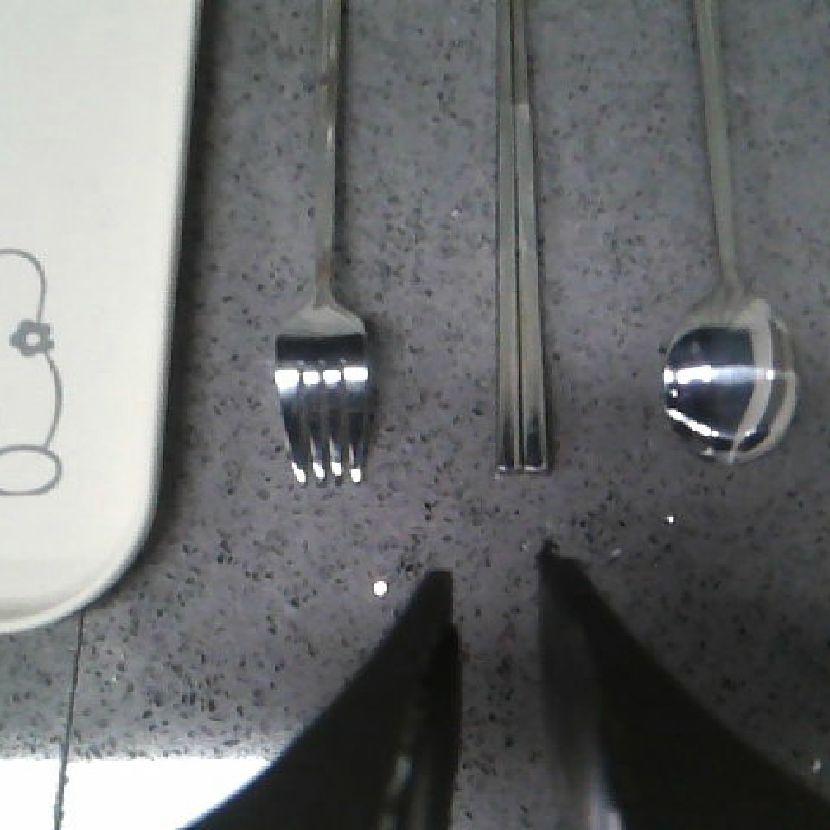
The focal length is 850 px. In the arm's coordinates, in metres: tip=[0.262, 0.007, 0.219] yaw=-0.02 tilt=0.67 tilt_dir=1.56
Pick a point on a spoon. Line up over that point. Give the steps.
Spoon: pixel (730, 381)
Spot straight below the gripper: (509, 647)
Offset right in the picture ≈ 0.062 m
Offset up in the picture ≈ 0.068 m
Picture right, in the arm's axes = (cos(yaw), sin(yaw)) = (cos(-0.02), sin(-0.02)) = (1.000, -0.020)
Picture up, in the arm's axes = (-sin(yaw), cos(yaw)) = (0.020, 1.000)
Move = offset right × picture right + offset up × picture up = 0.062 × (1.000, -0.020) + 0.068 × (0.020, 1.000) = (0.063, 0.067) m
Target = tip + move = (0.262, 0.007) + (0.063, 0.067) = (0.325, 0.074) m
Length of the move = √(0.063² + 0.067²) = 0.092 m
Lined up to begin with (within 0.02 m)? 0.092 ≥ 0.02, so no
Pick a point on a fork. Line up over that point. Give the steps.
Fork: pixel (324, 341)
Spot straight below the gripper: (509, 647)
Offset right in the picture ≈ -0.048 m
Offset up in the picture ≈ 0.078 m
Picture right, in the arm's axes = (cos(yaw), sin(yaw)) = (cos(-0.02), sin(-0.02)) = (1.000, -0.020)
Picture up, in the arm's axes = (-sin(yaw), cos(yaw)) = (0.020, 1.000)
Move = offset right × picture right + offset up × picture up = -0.048 × (1.000, -0.020) + 0.078 × (0.020, 1.000) = (-0.046, 0.079) m
Target = tip + move = (0.262, 0.007) + (-0.046, 0.079) = (0.216, 0.086) m
Length of the move = √((-0.046)² + 0.079²) = 0.091 m
Lined up to begin with (within 0.02 m)? 0.091 ≥ 0.02, so no
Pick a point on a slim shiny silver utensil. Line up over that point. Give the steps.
Slim shiny silver utensil: pixel (523, 410)
Spot straight below the gripper: (509, 647)
Offset right in the picture ≈ 0.005 m
Offset up in the picture ≈ 0.063 m
Picture right, in the arm's axes = (cos(yaw), sin(yaw)) = (cos(-0.02), sin(-0.02)) = (1.000, -0.020)
Picture up, in the arm's axes = (-sin(yaw), cos(yaw)) = (0.020, 1.000)
Move = offset right × picture right + offset up × picture up = 0.005 × (1.000, -0.020) + 0.063 × (0.020, 1.000) = (0.006, 0.063) m
Target = tip + move = (0.262, 0.007) + (0.006, 0.063) = (0.268, 0.070) m
Length of the move = √(0.006² + 0.063²) = 0.063 m
Lined up to begin with (within 0.02 m)? 0.063 ≥ 0.02, so no
